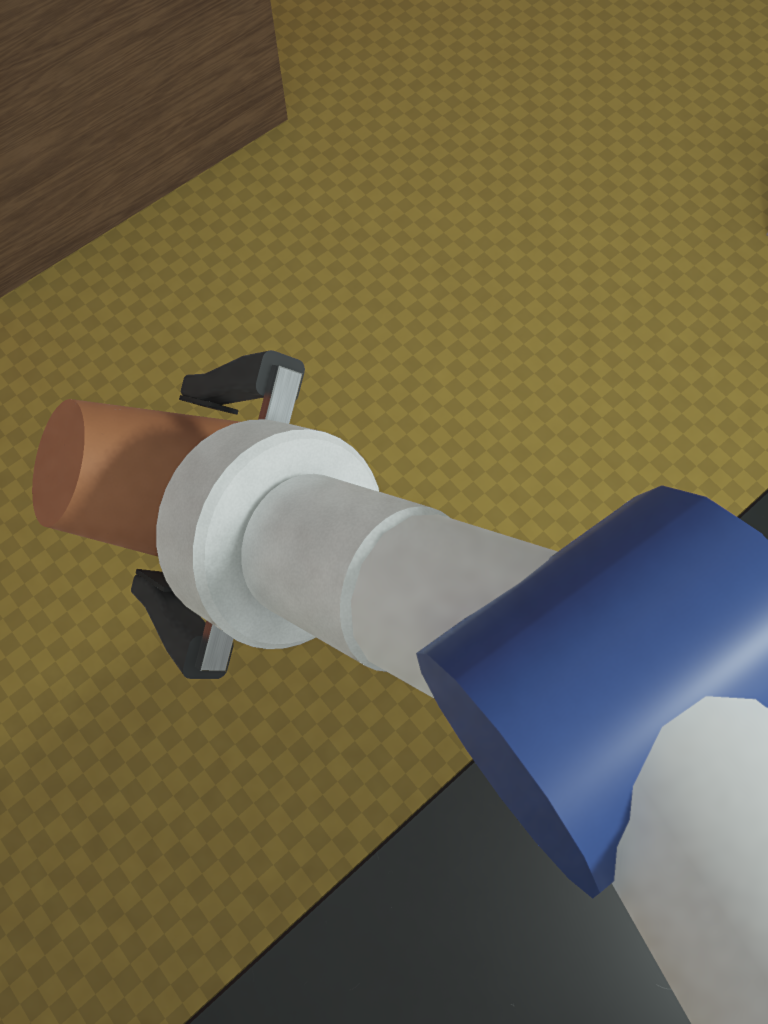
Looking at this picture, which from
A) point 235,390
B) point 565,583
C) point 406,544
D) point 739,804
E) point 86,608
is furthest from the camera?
point 86,608

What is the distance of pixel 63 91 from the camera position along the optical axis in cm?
153.3

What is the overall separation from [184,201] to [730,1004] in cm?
204.2

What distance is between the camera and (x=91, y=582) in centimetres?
156.3

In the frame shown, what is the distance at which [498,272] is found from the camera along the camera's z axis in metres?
1.824

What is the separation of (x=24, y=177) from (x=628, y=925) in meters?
1.732

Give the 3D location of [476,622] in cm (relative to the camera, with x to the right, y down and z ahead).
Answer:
(2.0, 2.4, 17.0)

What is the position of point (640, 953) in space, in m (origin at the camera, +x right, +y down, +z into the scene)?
(0.169, 0.290, 0.508)

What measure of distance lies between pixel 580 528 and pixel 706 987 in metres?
1.508

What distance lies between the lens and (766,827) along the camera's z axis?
0.441ft

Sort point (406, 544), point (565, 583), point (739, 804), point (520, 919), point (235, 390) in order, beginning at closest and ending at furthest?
point (739, 804)
point (565, 583)
point (406, 544)
point (235, 390)
point (520, 919)

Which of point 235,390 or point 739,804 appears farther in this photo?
point 235,390

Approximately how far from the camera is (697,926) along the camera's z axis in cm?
13.4

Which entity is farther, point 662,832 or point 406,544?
point 406,544

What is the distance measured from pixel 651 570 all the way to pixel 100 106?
180.5 centimetres

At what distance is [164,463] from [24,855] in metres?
1.349

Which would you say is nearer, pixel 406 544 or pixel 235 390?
pixel 406 544

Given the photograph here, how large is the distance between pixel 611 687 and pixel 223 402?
0.237 m

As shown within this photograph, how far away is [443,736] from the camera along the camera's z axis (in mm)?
1453

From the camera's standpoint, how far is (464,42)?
2089mm

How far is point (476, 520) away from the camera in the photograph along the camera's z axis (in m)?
1.605

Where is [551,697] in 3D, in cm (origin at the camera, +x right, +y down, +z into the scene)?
(3.2, 3.6, 14.9)

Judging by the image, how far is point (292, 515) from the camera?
24.5cm
